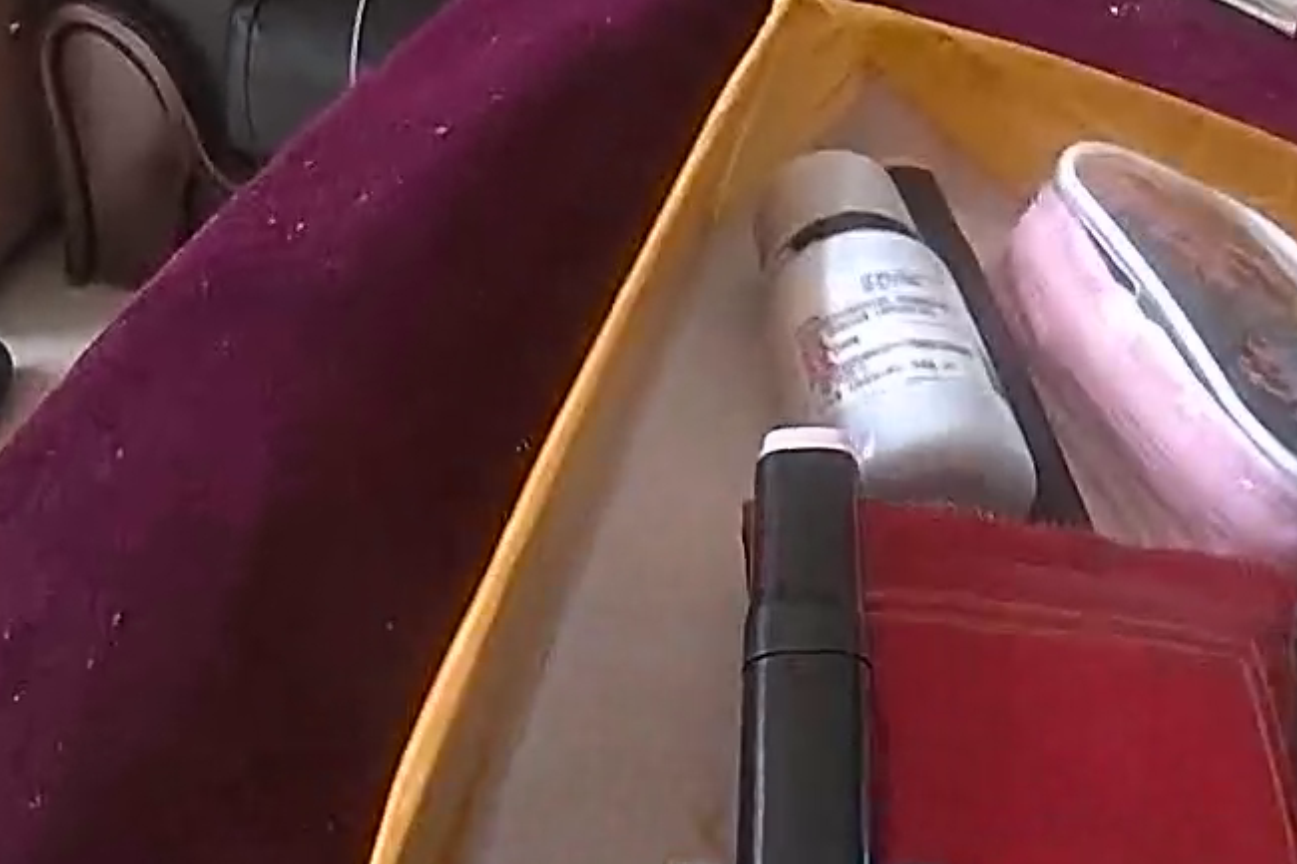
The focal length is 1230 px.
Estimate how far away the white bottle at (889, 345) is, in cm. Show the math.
True size ≈ 3.2 cm
Opposite edges: (779, 392), (970, 312)
Size in the image = √((970 - 779)² + (392 - 312)²) = 207 px
Depth = focal length × true size / size in the image = 1230 × 3.2 / 207 = 19.0 cm
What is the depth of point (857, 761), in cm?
12.2
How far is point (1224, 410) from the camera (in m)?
0.186
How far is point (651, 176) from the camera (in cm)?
23.5
